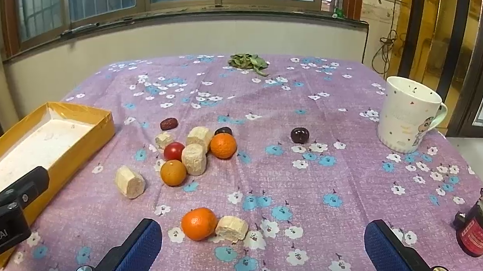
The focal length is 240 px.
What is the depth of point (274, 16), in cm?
121.3
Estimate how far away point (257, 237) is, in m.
0.23
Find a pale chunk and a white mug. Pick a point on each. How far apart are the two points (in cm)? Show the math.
Pale chunk: pixel (231, 229), depth: about 21.1 cm
White mug: pixel (407, 118), depth: about 31.5 cm
Offset in the image plane: about 27.4 cm
Depth offset = 31.5 - 21.1 = 10.4 cm
Straight-line distance = sqrt(offset in the image plane^2 + depth offset^2) = sqrt(27.4^2 + 10.4^2) = 29.3 cm
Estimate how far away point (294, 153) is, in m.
0.34
